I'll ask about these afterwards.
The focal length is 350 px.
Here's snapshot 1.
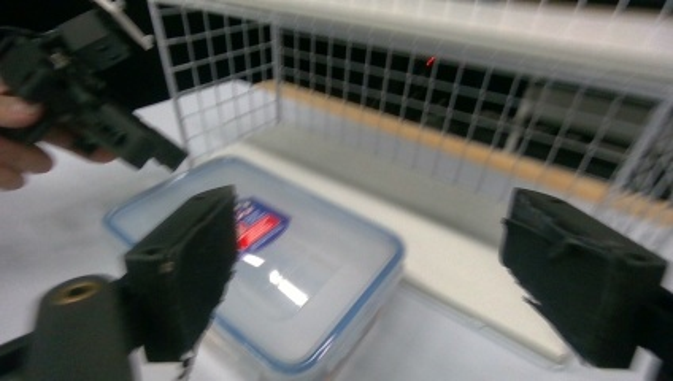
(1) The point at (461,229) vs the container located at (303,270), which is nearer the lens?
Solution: container located at (303,270)
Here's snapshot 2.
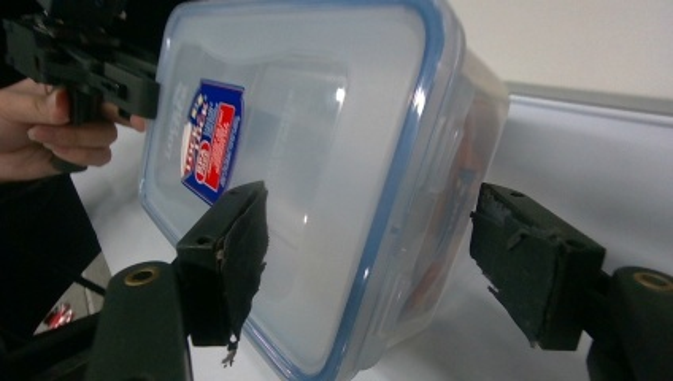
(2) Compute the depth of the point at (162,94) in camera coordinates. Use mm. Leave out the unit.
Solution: 221
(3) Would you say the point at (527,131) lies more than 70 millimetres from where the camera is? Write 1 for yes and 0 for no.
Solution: 1
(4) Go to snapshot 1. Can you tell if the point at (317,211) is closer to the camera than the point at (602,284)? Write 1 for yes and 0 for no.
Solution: 0
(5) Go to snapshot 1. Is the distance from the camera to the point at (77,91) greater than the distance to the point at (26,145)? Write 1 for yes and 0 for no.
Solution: 0
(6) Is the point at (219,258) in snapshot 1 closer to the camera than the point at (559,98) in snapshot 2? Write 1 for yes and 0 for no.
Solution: 1
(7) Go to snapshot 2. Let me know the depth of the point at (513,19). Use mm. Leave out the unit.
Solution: 196
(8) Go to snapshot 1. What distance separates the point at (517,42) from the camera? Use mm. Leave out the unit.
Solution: 171
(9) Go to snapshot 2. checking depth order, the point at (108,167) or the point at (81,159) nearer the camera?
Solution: point at (81,159)
